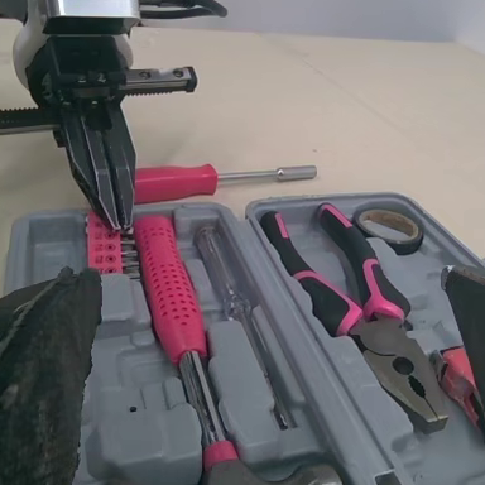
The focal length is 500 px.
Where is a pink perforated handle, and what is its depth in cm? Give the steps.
Position in the image: (167, 281)
Opposite edges: (146, 295), (191, 283)
Apparent span = √((191 - 146)² + (295 - 283)²) = 47 px
True span ≈ 2.2 cm
Depth = focal length · true span / apparent span = 500 · 2.2 / 47 = 23.4 cm
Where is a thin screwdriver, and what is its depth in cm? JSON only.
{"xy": [158, 185], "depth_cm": 31.9}
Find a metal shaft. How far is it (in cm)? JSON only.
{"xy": [236, 306], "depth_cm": 23.8}
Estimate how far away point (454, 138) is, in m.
0.50
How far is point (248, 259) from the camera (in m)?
0.26
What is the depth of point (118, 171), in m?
0.26
